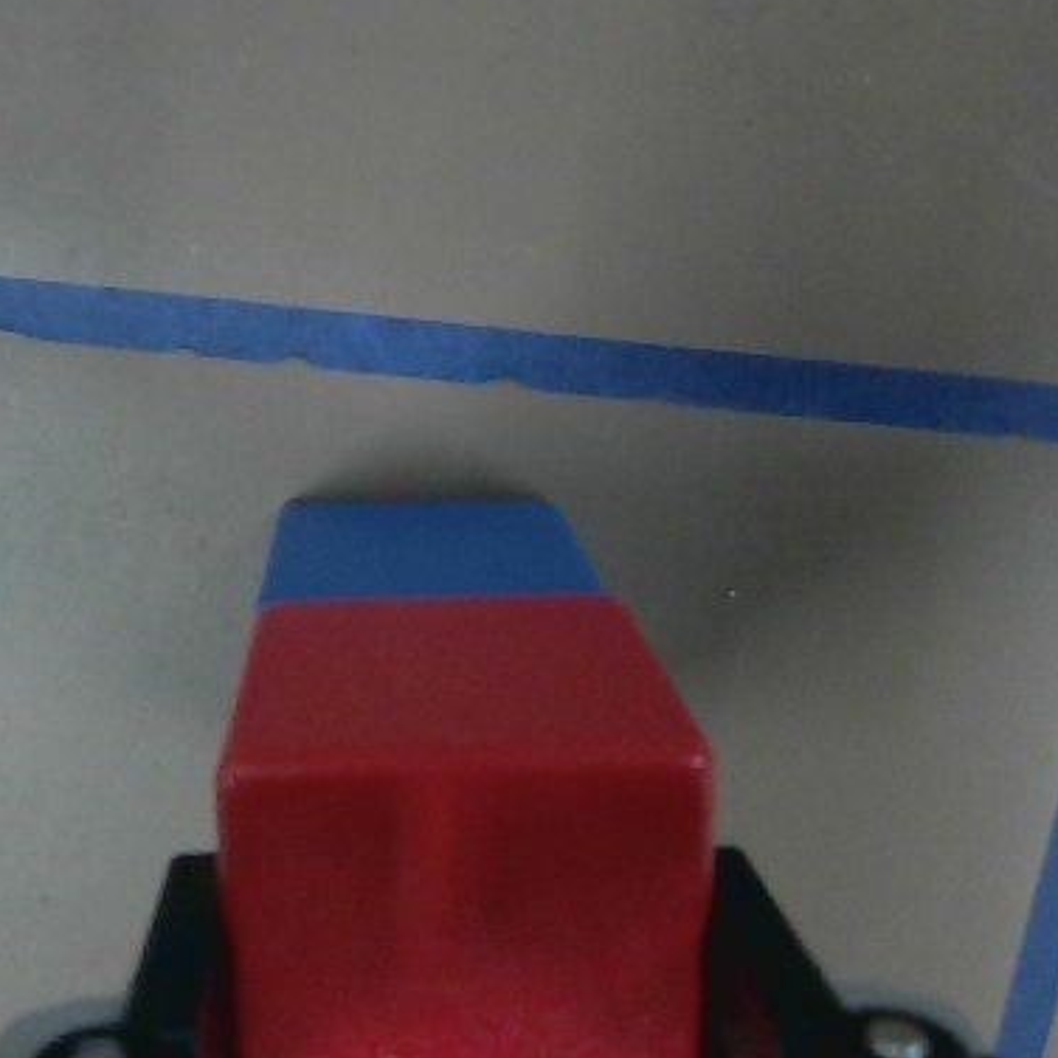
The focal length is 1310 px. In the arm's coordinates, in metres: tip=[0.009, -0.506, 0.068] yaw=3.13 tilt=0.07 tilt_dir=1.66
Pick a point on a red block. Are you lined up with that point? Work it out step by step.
Red block: at (462, 823)
Where the gripper would land: (454, 924)
Offset right in the picture ≈ -0.001 m
Offset up in the picture ≈ 0.024 m
Picture right, in the arm's axes = (cos(yaw), sin(yaw)) = (cos(3.13), sin(3.13)) = (-1.000, 0.012)
Picture up, in the arm's axes = (-sin(yaw), cos(yaw)) = (-0.012, -1.000)
Move = offset right × picture right + offset up × picture up = -0.001 × (-1.000, 0.012) + 0.024 × (-0.012, -1.000) = (0.001, -0.024) m
New position = tip + move = (0.009, -0.506) + (0.001, -0.024) = (0.010, -0.530) m
Distance to move = √(0.001² + (-0.024)²) = 0.024 m
Lined up (within 0.02 m)? 0.024 ≥ 0.02, so no
